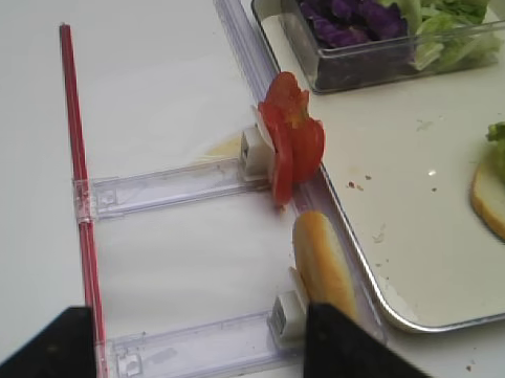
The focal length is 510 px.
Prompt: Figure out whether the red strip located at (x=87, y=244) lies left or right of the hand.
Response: left

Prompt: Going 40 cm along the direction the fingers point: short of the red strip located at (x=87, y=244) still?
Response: no

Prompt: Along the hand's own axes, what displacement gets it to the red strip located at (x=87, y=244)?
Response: left by 8.0 cm / down by 8.5 cm / forward by 25.0 cm

